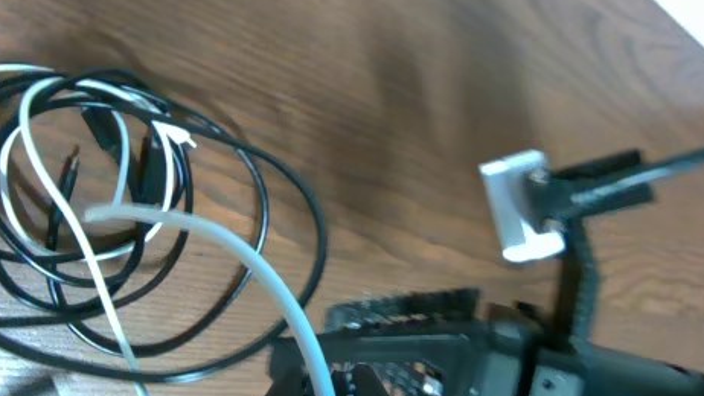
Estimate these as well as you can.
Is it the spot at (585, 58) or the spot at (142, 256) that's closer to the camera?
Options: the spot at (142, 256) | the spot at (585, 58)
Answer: the spot at (142, 256)
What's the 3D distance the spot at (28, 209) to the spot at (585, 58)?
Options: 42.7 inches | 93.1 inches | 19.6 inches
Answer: 19.6 inches
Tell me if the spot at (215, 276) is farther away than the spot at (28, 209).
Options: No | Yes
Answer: Yes
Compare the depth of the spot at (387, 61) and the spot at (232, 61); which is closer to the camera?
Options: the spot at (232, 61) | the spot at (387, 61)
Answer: the spot at (232, 61)
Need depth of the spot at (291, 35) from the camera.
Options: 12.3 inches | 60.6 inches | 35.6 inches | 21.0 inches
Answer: 12.3 inches
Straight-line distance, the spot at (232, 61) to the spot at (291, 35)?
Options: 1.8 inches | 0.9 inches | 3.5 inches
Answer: 1.8 inches
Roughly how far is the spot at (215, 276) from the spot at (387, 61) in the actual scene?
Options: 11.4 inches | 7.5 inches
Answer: 7.5 inches
